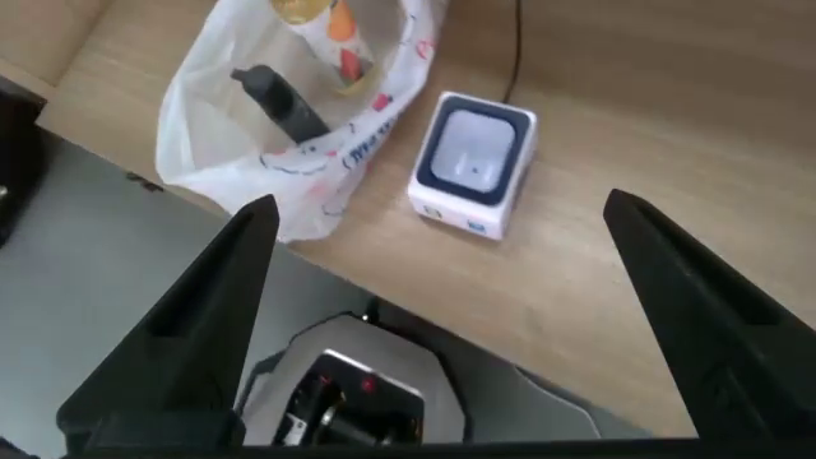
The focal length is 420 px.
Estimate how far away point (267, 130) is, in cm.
47.5
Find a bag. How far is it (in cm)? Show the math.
Position in the image: (217, 142)
Edge pixels: (198, 37), (388, 132)
Size in pixels = √((388 − 198)² + (132 − 37)²) = 212 px
Real size ≈ 20.7 cm
Distance = focal length × real size / size in pixels = 420 × 20.7 / 212 = 41.0 cm
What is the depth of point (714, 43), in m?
0.412
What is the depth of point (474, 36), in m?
0.478
